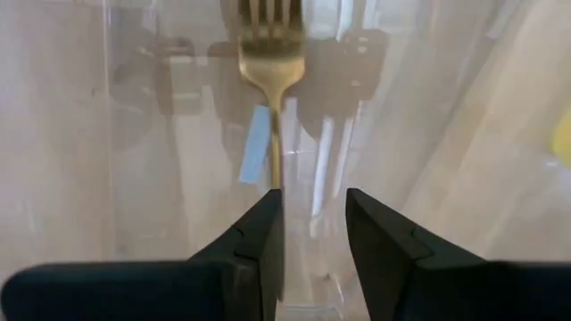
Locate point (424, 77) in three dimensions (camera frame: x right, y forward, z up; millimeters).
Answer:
(61, 124, 37)

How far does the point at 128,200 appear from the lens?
141 mm

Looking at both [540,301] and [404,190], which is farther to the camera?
[404,190]

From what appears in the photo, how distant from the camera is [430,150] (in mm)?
143

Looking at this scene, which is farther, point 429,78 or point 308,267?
point 308,267

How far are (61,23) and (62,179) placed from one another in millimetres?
69

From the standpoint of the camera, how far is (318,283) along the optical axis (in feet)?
0.603

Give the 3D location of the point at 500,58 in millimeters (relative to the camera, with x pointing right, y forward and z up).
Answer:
(93, 123, 45)

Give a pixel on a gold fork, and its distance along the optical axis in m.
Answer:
(271, 54), 0.107 m

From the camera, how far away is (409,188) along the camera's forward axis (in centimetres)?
15.3

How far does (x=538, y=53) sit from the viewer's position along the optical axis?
0.402 feet

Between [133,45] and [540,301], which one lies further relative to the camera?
[133,45]

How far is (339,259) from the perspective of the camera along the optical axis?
0.175m

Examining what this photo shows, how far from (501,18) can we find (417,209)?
3.80 inches

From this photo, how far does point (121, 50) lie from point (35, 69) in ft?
0.112

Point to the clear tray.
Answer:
[464, 134]

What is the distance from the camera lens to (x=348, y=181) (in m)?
0.147

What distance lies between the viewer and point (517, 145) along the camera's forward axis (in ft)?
0.474

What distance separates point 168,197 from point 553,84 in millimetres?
187
